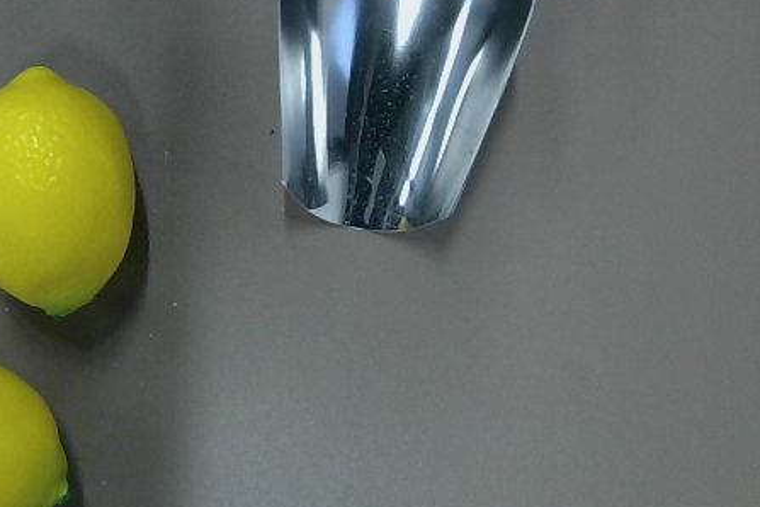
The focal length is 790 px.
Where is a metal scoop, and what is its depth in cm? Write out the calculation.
Position in the image: (405, 58)
Edge pixels: (281, 1), (534, 1)
Size in pixels = 534 - 281 = 253 px
Physical size: about 9.7 cm
Distance = focal length * physical size / size in pixels = 790 * 9.7 / 253 = 30.3 cm
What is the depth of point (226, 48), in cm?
33.6
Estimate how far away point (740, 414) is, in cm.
32.9
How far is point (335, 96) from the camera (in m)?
0.312
